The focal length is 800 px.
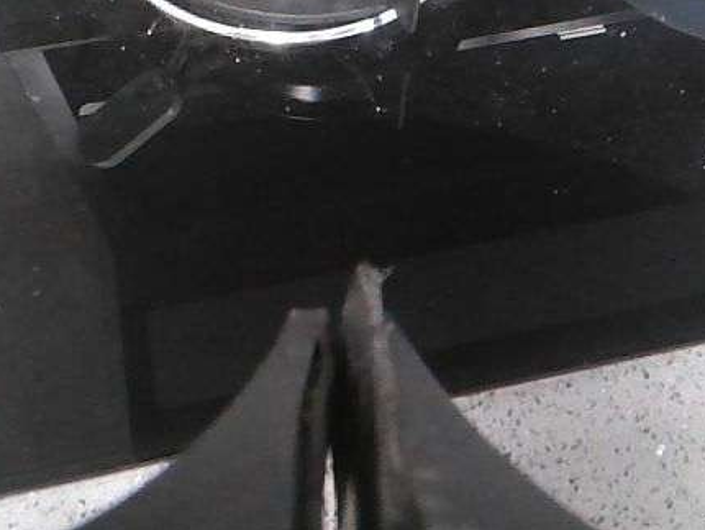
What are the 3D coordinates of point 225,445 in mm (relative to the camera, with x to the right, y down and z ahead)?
(-12, 18, 81)

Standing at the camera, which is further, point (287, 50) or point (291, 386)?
point (287, 50)

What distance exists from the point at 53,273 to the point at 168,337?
4.9cm

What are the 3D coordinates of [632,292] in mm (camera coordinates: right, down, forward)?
(101, 10, 294)

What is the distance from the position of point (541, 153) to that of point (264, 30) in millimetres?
124

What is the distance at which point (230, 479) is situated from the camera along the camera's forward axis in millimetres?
73

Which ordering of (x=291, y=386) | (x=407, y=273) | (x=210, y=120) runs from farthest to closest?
(x=210, y=120)
(x=407, y=273)
(x=291, y=386)

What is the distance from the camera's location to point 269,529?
0.209 ft

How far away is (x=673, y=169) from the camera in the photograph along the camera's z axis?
31.4cm

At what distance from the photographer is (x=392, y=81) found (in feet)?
1.072

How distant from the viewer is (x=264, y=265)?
11.56 inches

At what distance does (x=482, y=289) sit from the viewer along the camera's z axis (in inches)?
11.51

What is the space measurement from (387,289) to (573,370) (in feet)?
0.227

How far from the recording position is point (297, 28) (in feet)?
1.076

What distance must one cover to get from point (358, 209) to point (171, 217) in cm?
7.0

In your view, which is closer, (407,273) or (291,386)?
(291,386)

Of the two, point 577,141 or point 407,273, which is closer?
point 407,273

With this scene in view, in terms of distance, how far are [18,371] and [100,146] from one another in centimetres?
8.9

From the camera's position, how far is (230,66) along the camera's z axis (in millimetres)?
327

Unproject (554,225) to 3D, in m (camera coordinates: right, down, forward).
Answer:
(0.076, -0.015, 0.303)

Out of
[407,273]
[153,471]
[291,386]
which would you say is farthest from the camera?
[407,273]

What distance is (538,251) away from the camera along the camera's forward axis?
11.77 inches

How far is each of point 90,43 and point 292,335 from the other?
0.850 feet
